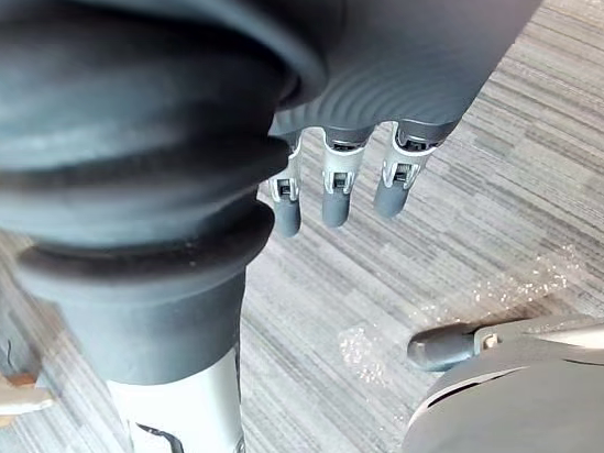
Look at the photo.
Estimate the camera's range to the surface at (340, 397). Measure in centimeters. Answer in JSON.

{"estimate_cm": 55}

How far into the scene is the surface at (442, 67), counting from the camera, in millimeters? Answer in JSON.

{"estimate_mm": 73}

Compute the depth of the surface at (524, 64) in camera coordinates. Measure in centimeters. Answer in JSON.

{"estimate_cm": 58}

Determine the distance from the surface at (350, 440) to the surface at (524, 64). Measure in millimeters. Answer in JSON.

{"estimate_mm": 692}

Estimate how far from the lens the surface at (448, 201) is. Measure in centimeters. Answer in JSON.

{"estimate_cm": 56}

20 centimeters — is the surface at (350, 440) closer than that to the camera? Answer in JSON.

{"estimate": false}

